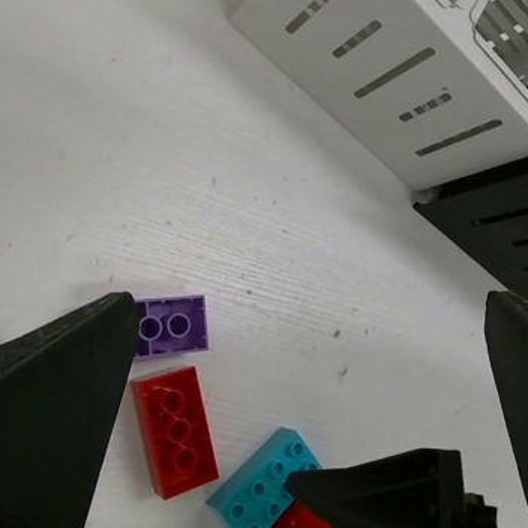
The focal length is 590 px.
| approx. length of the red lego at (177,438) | 2.5 inches |
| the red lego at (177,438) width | 1.4 inches |
